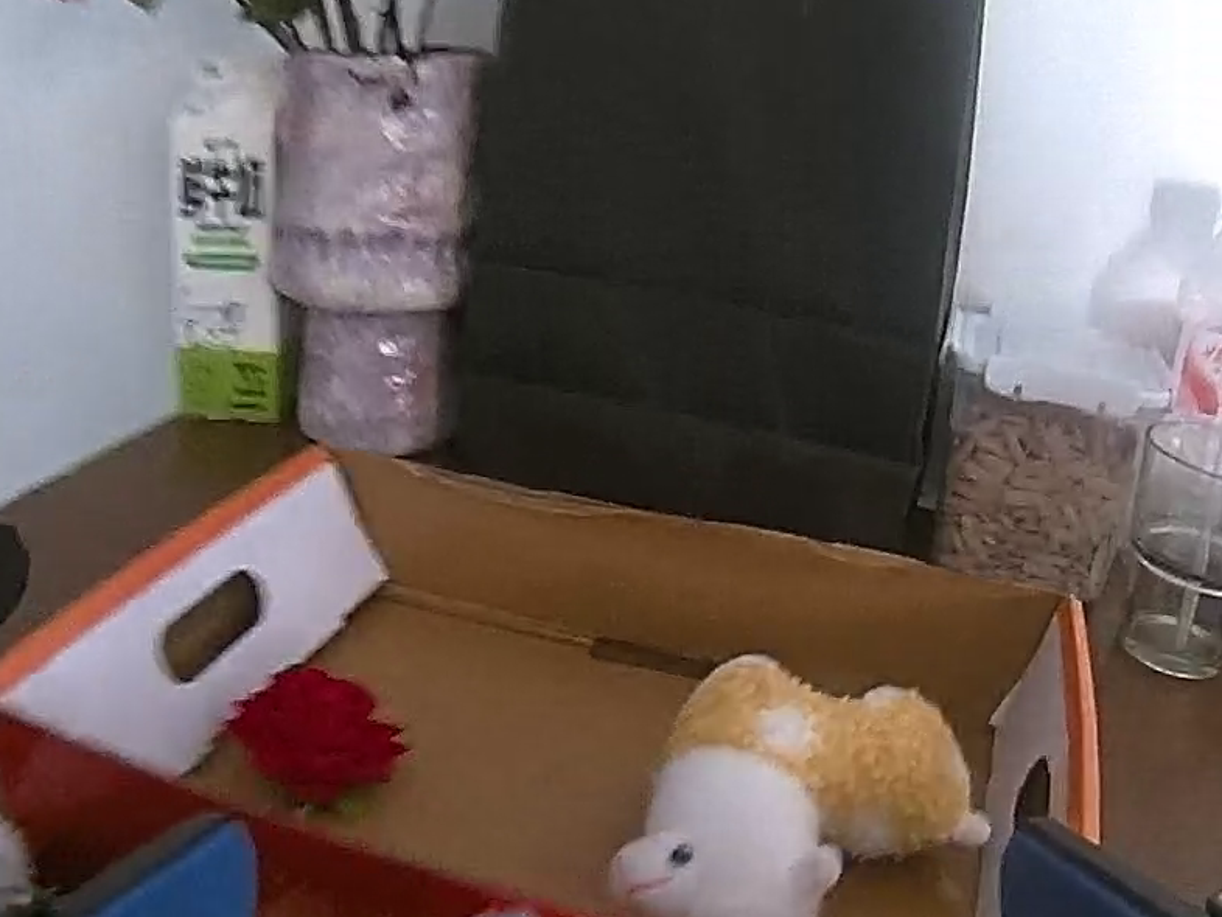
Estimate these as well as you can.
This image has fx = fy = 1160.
**With fake shallow focus locked on the nearest part of the scene, which of the jar or the yellow-and-white plush toy would look crisper?**
the yellow-and-white plush toy

**Which side of the yellow-and-white plush toy is the red rose at (316, 735) on, right or left?**
left

**If you set aside whichever of the yellow-and-white plush toy and the jar is farther from the camera, is the jar what remains?**
no

**If I put my fingers on the right side of the yellow-and-white plush toy, from the camera's view, are they between the yellow-and-white plush toy and the red rose at (316, 735)?**
no

**Hit the jar from its right side, as seen in the image: would it move toward the picture's middle?**
yes

